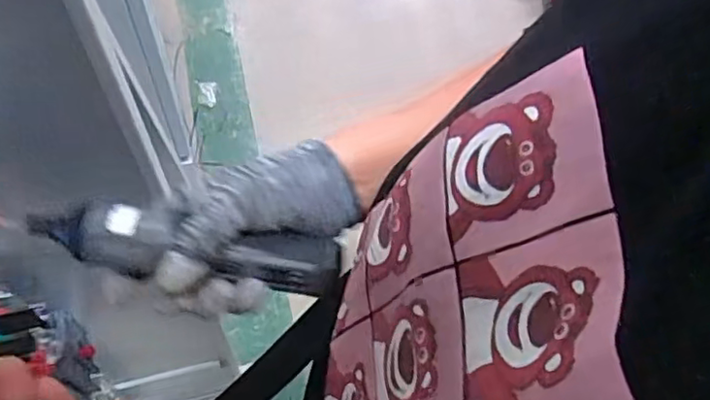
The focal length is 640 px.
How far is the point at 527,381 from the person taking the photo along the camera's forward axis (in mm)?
199

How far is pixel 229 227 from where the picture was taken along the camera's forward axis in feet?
1.128

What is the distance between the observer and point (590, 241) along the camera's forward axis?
8.22 inches

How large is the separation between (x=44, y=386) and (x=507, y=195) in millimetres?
226

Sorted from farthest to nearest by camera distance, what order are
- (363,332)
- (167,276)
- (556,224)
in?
(167,276), (363,332), (556,224)

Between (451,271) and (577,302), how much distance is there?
56 mm

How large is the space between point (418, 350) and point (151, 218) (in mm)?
191

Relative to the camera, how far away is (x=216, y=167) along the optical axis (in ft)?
5.168

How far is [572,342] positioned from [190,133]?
58.33 inches

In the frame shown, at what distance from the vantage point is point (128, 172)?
646 millimetres

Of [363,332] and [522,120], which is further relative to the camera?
[363,332]

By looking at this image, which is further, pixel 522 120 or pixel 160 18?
pixel 160 18

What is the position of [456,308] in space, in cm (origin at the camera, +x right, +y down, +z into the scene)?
(3.8, 4.1, 24.1)

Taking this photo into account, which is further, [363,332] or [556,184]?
[363,332]

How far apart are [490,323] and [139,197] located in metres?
0.521

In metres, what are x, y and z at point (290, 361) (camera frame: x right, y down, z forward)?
(-0.051, 0.127, 0.501)

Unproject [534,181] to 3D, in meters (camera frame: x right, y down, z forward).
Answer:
(0.066, -0.007, 0.234)

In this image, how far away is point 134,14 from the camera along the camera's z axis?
1607mm

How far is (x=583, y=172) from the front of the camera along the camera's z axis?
220mm

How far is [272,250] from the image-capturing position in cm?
36.0

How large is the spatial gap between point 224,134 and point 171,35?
0.315 m

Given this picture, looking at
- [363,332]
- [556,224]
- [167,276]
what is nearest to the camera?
[556,224]

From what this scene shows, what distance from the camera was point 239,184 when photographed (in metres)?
0.353
